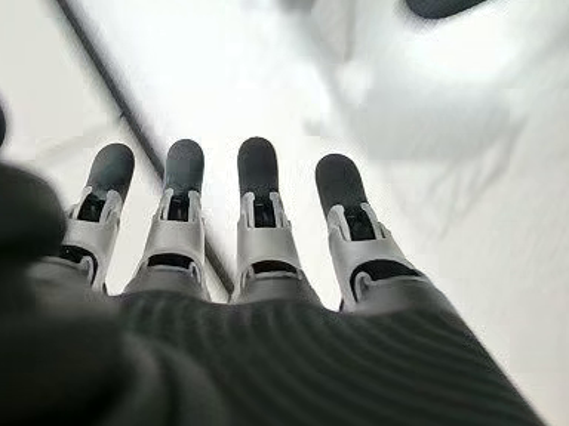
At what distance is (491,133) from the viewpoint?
535 millimetres

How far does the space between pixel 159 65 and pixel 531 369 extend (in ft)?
2.016

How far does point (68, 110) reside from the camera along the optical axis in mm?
445

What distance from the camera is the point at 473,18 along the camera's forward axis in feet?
1.625

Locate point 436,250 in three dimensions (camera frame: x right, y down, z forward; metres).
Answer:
(0.181, 0.043, 0.605)

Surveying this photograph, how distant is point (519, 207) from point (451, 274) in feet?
0.368

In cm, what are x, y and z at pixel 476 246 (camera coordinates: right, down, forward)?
(22.1, 3.6, 59.1)

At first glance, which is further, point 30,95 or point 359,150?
point 359,150

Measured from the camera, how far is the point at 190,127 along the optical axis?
60.6 centimetres

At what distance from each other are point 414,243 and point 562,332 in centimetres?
18.9

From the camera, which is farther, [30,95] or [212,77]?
[212,77]

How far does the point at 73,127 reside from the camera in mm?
443

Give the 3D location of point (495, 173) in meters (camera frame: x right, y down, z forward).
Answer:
(0.230, -0.047, 0.551)

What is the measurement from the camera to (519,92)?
1.691 feet

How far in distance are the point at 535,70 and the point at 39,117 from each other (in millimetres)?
518

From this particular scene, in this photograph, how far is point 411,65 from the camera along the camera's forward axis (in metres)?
0.523

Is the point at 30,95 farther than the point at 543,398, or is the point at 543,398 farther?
the point at 543,398

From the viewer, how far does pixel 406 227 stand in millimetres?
601

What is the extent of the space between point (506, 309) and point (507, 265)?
0.198 feet

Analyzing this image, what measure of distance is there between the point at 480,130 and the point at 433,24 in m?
0.129

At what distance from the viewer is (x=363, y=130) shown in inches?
22.15
